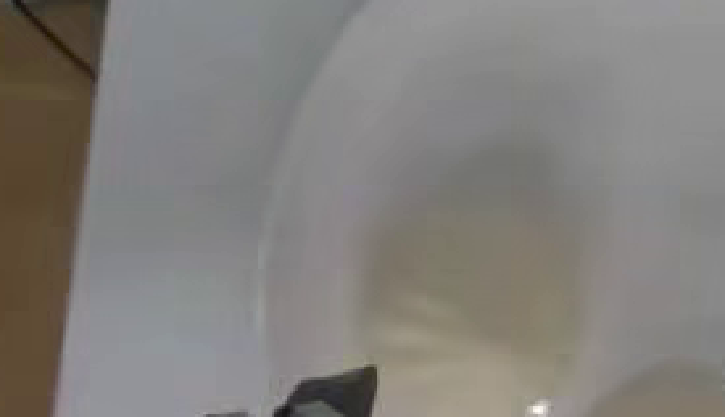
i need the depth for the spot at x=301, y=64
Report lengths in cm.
About 31.3 centimeters.

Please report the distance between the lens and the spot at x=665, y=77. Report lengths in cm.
About 30.6 centimeters.

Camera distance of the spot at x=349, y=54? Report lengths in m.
About 0.297 meters.

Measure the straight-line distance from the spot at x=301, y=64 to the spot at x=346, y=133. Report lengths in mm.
About 30 millimeters.

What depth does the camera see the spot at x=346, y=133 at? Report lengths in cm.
About 30.4 centimeters.

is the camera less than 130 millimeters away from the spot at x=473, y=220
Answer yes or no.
No.

